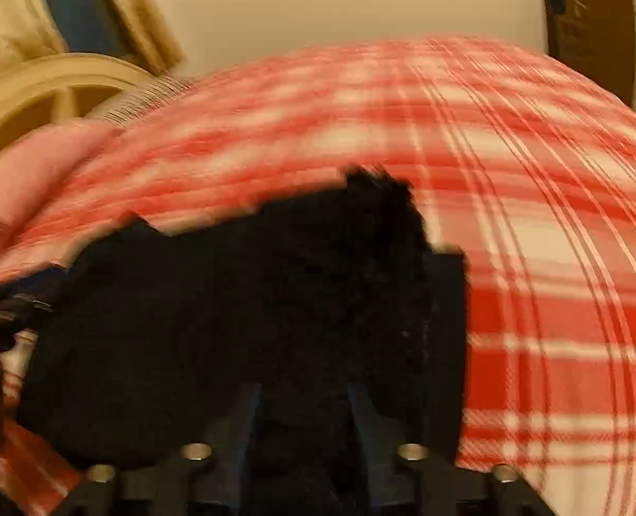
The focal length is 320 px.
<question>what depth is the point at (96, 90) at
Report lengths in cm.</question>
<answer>approximately 107.7 cm</answer>
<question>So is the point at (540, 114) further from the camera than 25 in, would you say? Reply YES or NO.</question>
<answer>NO</answer>
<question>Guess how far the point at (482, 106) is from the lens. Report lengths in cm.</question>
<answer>approximately 37.3 cm</answer>
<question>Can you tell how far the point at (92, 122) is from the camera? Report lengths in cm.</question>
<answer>approximately 70.2 cm</answer>
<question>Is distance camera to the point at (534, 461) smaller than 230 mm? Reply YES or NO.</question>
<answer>YES</answer>
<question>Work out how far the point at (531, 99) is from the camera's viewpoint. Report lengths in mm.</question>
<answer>approximately 389 mm</answer>
